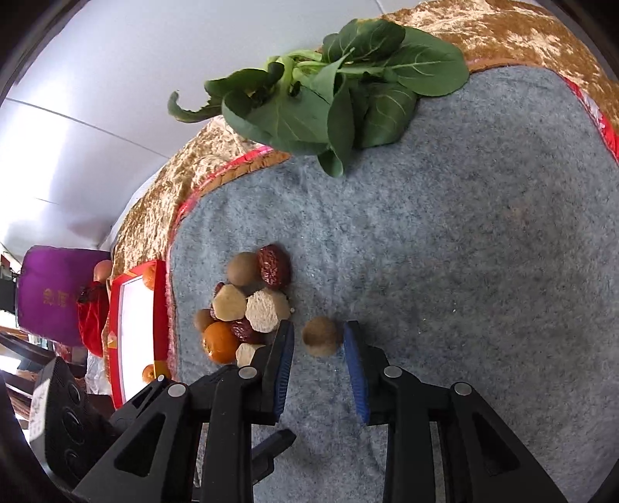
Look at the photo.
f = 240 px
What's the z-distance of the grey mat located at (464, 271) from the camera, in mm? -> 98
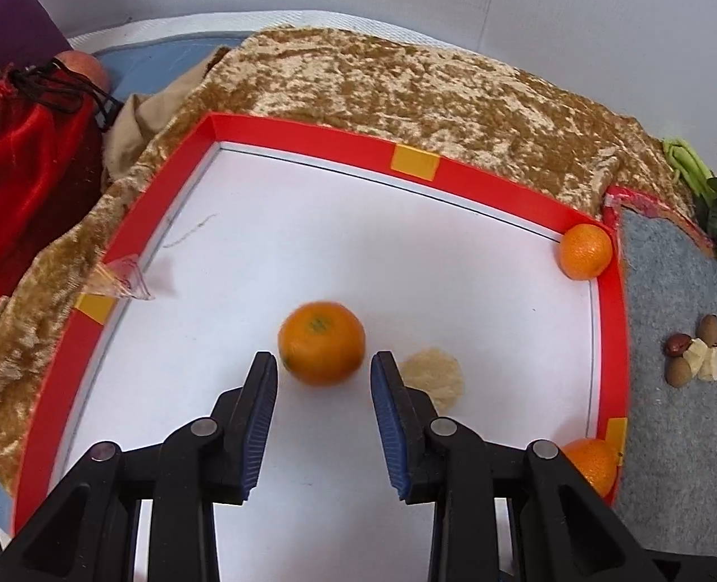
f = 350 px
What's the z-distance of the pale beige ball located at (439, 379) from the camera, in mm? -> 135
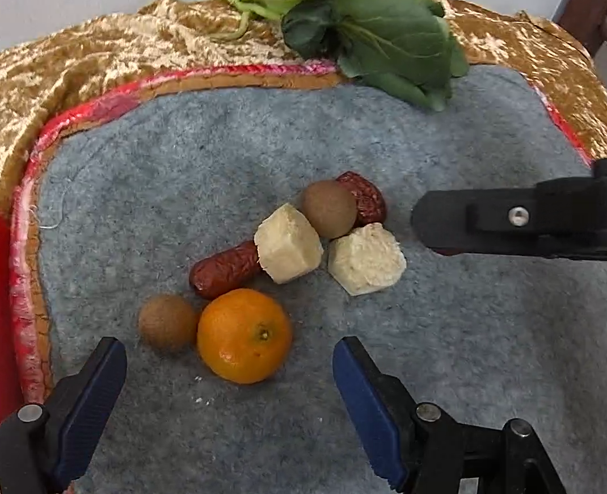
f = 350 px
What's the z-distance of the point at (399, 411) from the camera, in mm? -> 78
